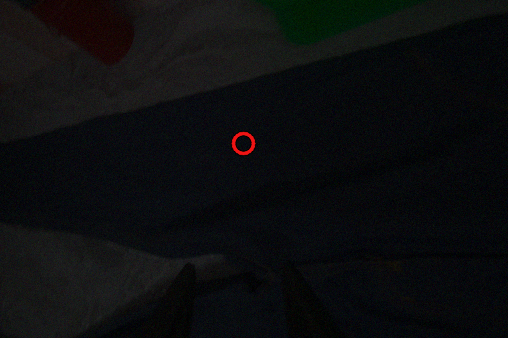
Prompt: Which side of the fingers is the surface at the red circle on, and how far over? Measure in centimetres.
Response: Right: 1.1cm

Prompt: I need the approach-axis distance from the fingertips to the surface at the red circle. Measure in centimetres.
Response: 16.4cm

